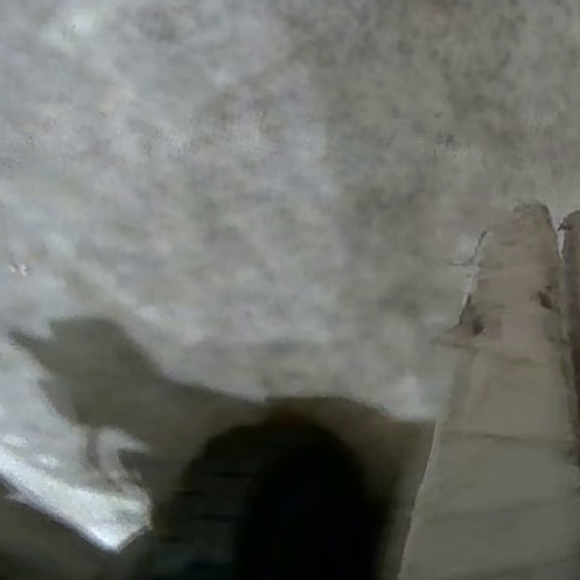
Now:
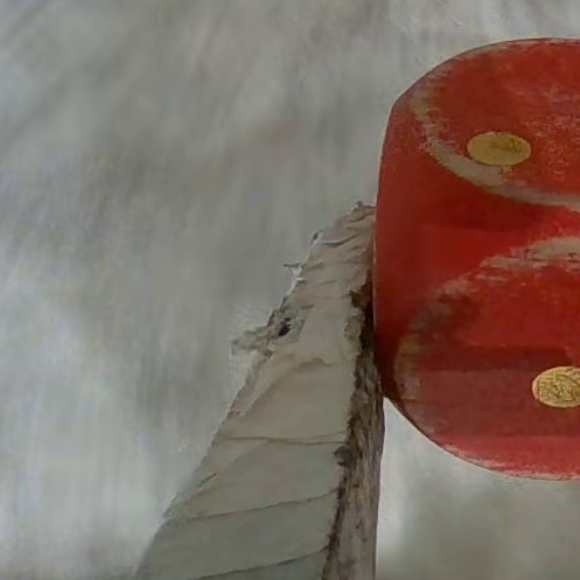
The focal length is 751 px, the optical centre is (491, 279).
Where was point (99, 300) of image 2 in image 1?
[351, 99]
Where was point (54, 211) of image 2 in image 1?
[340, 9]
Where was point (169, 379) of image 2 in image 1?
[385, 186]
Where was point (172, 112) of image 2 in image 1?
out of view
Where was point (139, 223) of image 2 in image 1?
[403, 30]
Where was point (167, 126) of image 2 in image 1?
out of view
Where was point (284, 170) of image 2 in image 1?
out of view
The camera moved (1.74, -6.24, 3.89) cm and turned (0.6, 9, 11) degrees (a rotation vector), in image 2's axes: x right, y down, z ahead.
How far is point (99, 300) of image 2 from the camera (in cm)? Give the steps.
Same point in image 1: (351, 99)
Lens distortion: small
With the camera's turn undone = (351, 99) rotated by (-0.6, -9, -11) degrees = (192, 142)
Shift in y = 142 - 300 = -158 px
Pixels from centre = 142 - 279 = -137 px
Depth = (focal length * move down - pixels from centre * move ahead) / shift = (751 * (-6.24) - (-137) * 3.89) / (-158) = (-4686.24 - (-532.93)) / (-158) = -4153.31 / (-158) = 26.3 cm
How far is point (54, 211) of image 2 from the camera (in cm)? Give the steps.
Same point in image 1: (340, 9)
Lens distortion: small
With the camera's turn undone = (340, 9) rotated by (-0.6, -9, -11) degrees = (162, 51)
Shift in y = 51 - 211 = -160 px
Pixels from centre = 51 - 279 = -228 px
Depth = (focal length * move down - pixels from centre * move ahead) / shift = (751 * (-6.24) - (-228) * 3.89) / (-160) = (-4686.24 - (-886.92)) / (-160) = -3799.32 / (-160) = 23.7 cm
